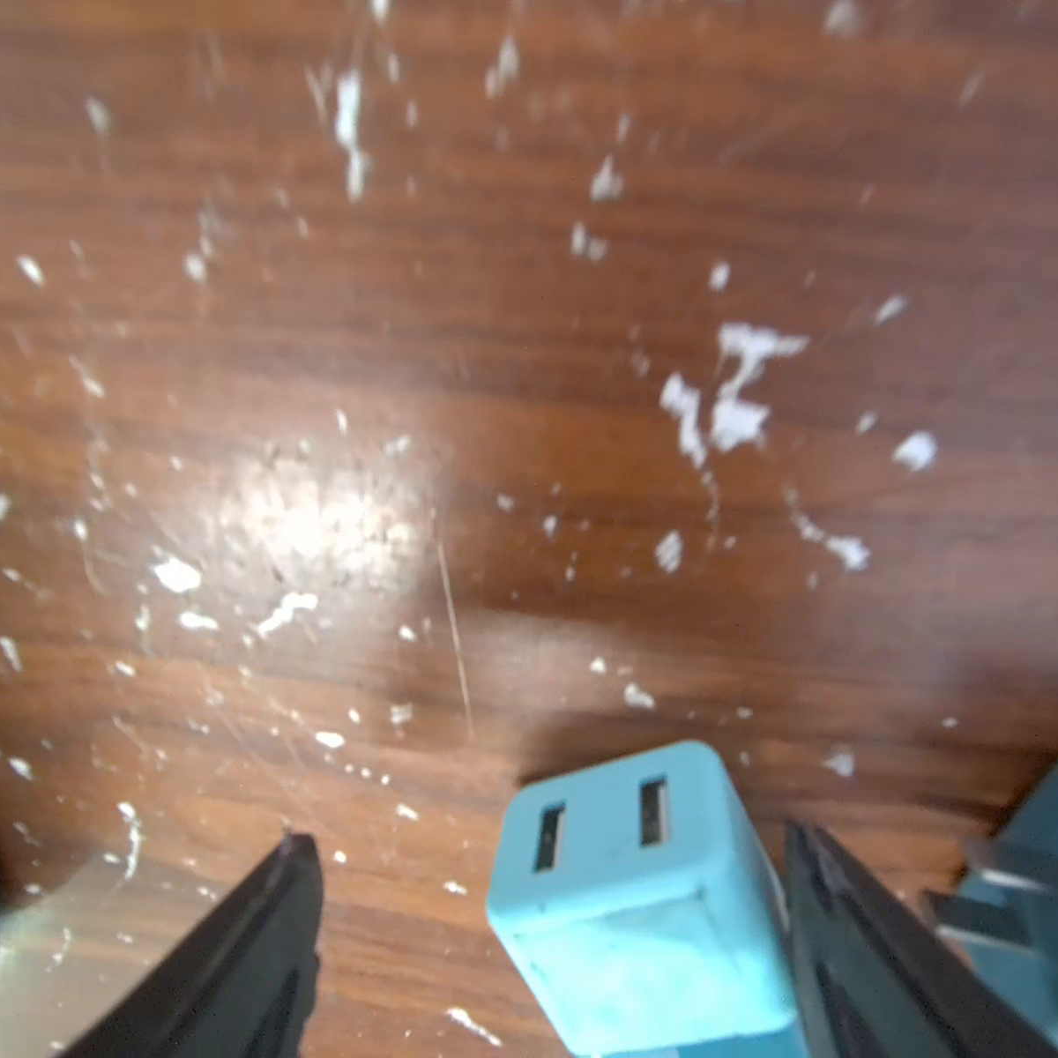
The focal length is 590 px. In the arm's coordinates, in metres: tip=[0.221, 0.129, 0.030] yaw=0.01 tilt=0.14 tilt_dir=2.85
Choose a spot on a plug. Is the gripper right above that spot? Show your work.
Plug: pixel (638, 916)
Spot straight below the gripper: (528, 871)
Gap right in the image ≈ 0.016 m
Gap up in the image ≈ 0.005 m (measured parallel to the ground, though from here the point appears below the landing spot)
Image right, in the arm's axes = (cos(yaw), sin(yaw)) = (cos(0.01), sin(0.01)) = (1.000, 0.010)
Image up, in the arm's axes = (-sin(yaw), cos(yaw)) = (-0.010, 1.000)
Move = gap right · image right + gap up · image up = 0.016 · (1.000, 0.010) + 0.005 · (-0.010, 1.000) = (0.016, 0.005) m
Goal = tip + move = (0.221, 0.129) + (0.016, 0.005) = (0.237, 0.134) m
Length of the move = √(0.016² + 0.005²) = 0.017 m
Lined up (within 0.02 m)? 0.017 < 0.02, so yes
